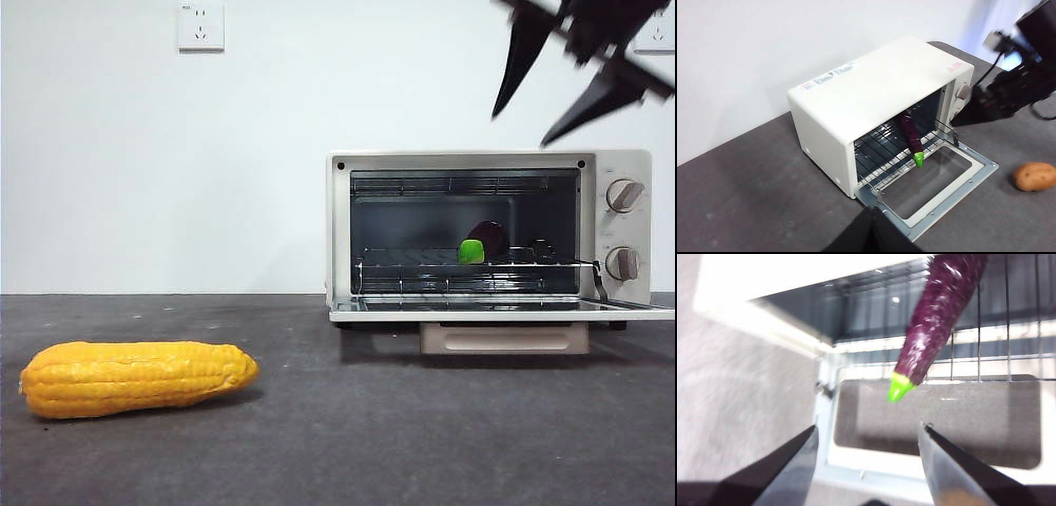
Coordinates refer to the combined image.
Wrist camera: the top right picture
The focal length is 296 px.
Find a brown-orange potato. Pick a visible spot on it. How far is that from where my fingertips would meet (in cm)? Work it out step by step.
Where the fingertips would meet: pixel (873, 228), depth ≈ 12.3 cm
Brown-orange potato: pixel (1036, 177), depth ≈ 63.7 cm
Forward = object depth - fingertip depth = 63.7 - 12.3 = 51.4 cm
Right of the fingertips ≈ 35.1 cm
Down from the fingertips ≈ 1.4 cm
Total distance = √(forward² + right² + down²) = √(51.4² + 35.1² + 1.4²) = 62.3 cm
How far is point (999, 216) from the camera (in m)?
0.63
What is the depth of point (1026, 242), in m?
0.59
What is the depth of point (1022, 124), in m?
0.82
